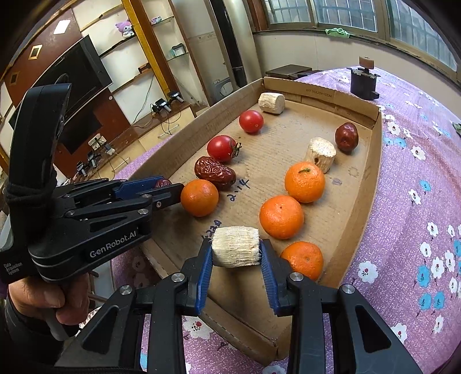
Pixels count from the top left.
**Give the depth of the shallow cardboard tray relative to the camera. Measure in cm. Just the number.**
11.8

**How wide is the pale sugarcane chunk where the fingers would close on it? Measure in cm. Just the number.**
3.0

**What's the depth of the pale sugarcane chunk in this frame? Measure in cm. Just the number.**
10.8

